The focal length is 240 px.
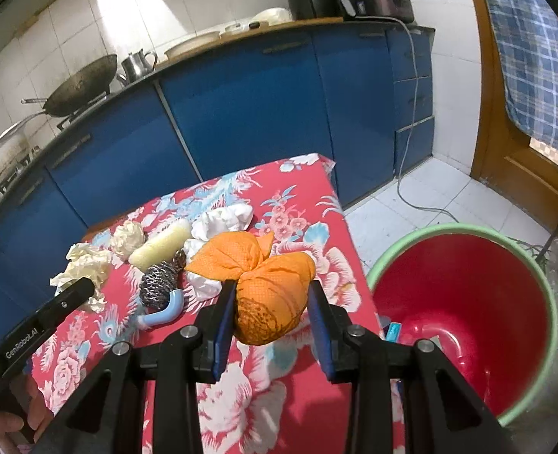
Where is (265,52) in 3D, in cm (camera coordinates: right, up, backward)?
(-3.5, 47.8, -51.8)

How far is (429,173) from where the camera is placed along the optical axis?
3.554 ft

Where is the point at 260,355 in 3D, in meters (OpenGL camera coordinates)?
(-0.015, -0.107, -0.176)

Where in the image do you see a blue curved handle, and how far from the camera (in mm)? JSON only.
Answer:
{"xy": [164, 312], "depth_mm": 209}

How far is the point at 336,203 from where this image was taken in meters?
0.28

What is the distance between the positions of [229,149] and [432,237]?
56.9 cm

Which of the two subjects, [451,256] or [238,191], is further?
[238,191]

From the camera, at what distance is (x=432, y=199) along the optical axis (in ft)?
3.15

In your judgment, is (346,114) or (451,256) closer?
(451,256)

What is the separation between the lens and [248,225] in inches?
11.33

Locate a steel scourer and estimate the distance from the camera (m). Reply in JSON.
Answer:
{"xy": [159, 281], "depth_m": 0.219}

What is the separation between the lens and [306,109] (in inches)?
26.80

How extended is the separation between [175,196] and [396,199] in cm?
97.2

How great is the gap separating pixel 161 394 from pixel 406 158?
50.60 inches

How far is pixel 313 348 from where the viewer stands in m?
0.17

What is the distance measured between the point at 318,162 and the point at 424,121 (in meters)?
1.04

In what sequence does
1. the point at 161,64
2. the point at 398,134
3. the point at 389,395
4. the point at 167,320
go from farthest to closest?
1. the point at 398,134
2. the point at 161,64
3. the point at 167,320
4. the point at 389,395

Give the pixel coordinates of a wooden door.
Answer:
(504,157)

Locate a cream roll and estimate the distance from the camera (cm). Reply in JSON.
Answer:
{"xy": [162, 247], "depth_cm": 24.6}

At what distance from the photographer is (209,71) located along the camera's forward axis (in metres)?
0.49

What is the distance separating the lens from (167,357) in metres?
0.06
